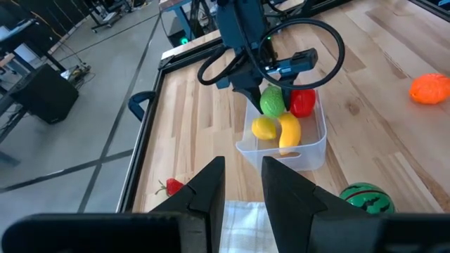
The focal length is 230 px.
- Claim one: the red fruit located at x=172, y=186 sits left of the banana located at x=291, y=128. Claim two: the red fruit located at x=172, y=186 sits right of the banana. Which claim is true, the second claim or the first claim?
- The first claim
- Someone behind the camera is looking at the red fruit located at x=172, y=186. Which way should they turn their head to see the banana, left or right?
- Right
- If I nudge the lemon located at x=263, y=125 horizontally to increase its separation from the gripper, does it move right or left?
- Right
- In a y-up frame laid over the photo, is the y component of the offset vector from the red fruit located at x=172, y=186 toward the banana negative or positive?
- Positive
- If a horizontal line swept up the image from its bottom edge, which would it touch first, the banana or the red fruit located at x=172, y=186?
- The red fruit
